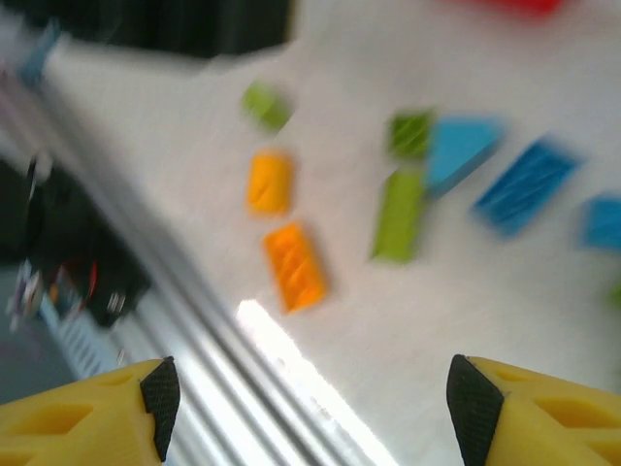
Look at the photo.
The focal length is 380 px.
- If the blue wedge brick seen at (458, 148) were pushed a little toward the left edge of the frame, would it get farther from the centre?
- no
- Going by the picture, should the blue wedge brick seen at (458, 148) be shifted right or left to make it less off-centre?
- left
